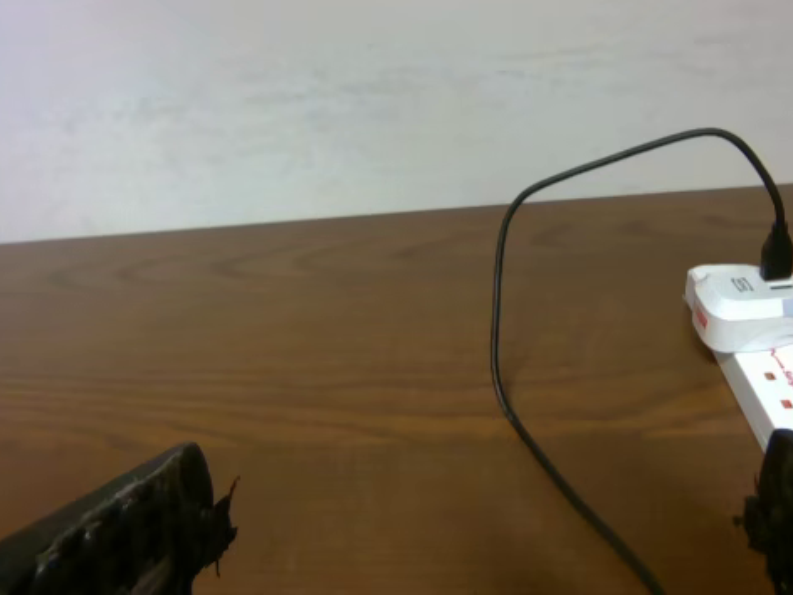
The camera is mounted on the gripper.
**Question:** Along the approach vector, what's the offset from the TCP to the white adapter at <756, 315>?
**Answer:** 21.0 cm

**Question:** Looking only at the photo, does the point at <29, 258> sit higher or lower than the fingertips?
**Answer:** higher

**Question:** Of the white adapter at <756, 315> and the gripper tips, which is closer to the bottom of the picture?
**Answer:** the gripper tips

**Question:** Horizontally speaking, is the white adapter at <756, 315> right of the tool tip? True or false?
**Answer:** true

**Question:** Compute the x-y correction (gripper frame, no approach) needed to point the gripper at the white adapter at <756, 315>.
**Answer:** right 16.3 cm, down 7.3 cm

